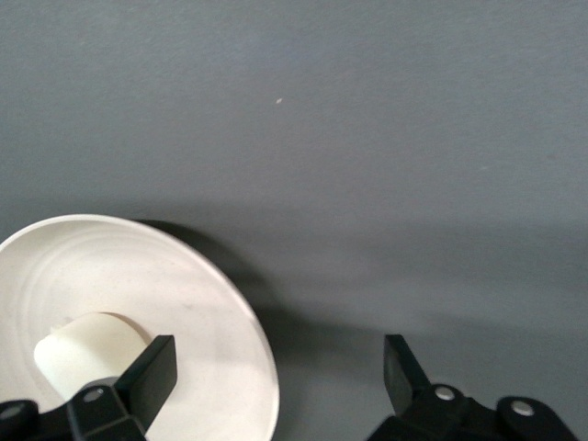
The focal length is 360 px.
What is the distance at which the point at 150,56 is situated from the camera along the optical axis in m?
0.19

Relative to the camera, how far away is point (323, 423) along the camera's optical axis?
9.25 inches

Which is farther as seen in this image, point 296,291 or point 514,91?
point 296,291

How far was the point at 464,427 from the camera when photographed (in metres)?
0.10

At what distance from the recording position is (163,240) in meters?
0.20

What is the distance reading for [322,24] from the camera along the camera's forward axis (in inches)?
6.84

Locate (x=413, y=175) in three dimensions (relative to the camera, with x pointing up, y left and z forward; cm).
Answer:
(2.4, -6.2, 18.6)

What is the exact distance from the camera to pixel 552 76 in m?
0.17

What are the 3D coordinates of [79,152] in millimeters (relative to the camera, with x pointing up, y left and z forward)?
(42, 129, 210)

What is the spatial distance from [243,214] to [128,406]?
11.4cm

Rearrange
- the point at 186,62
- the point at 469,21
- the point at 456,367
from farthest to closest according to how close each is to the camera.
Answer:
1. the point at 456,367
2. the point at 186,62
3. the point at 469,21

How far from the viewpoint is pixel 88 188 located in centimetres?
21.6

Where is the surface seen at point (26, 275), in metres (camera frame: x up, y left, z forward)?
(-0.033, 0.165, 0.215)

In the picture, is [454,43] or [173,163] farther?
[173,163]

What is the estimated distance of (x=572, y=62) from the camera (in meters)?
0.16

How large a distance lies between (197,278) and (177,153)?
7.3 centimetres

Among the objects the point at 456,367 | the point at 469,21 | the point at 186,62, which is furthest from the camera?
the point at 456,367

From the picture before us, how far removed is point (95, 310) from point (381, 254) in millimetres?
188

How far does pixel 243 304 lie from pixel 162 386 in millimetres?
64

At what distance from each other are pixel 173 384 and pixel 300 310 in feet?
0.29

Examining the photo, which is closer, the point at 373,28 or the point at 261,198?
the point at 373,28

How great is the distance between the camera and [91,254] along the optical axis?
21.5cm

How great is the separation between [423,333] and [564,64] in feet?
0.50
